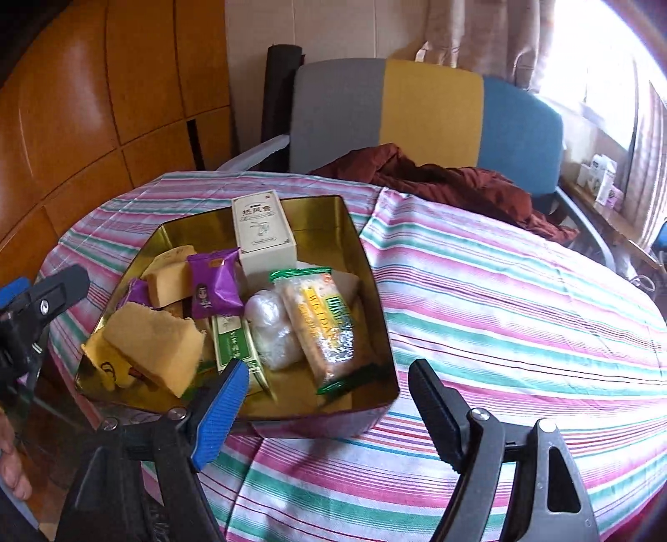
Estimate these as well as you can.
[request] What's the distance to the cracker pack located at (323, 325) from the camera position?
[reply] about 19.6 centimeters
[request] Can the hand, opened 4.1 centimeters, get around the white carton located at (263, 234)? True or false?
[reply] false
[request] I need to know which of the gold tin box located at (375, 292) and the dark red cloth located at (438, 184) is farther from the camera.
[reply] the dark red cloth
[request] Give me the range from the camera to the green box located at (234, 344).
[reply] about 18.5 centimeters
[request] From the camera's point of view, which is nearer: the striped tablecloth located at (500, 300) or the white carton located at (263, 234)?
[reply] the white carton
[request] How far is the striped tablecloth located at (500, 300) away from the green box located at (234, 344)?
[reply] about 29.7 centimeters
